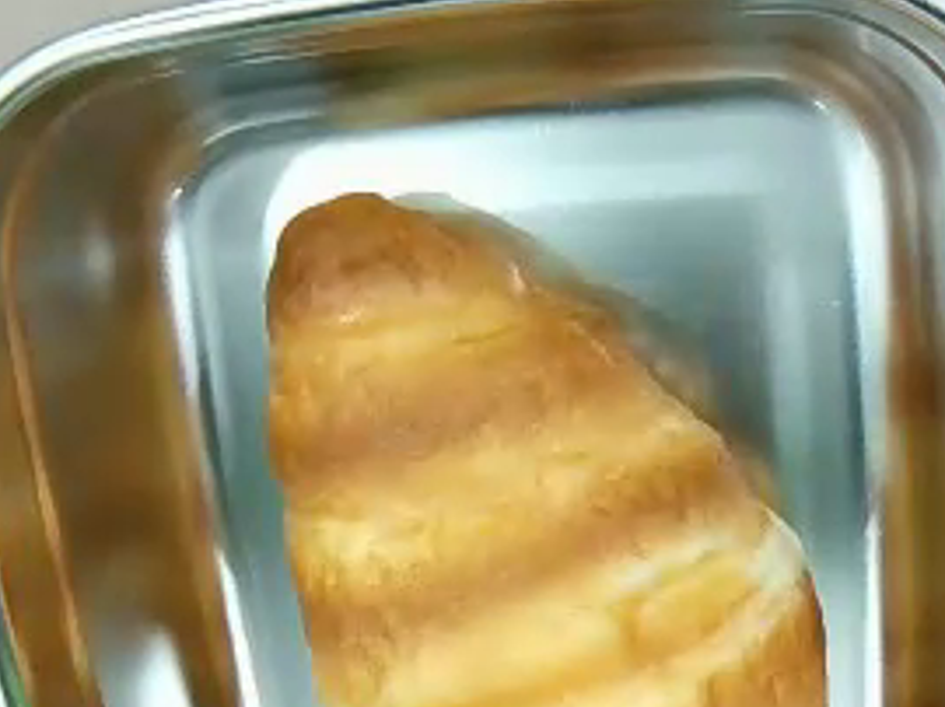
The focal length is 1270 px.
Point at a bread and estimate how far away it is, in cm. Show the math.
Location: (565, 624)
Edge pixels: (321, 683), (806, 573)
Apparent size = sqrt((806 - 321)**2 + (683 - 573)**2) = 497 px
Actual size ~ 6.2 cm
Depth = focal length * actual size / apparent size = 1270 * 6.2 / 497 = 15.8 cm
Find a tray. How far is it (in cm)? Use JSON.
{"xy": [782, 145], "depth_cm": 17.0}
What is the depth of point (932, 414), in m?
0.168
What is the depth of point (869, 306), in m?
0.176
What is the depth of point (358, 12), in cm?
12.2
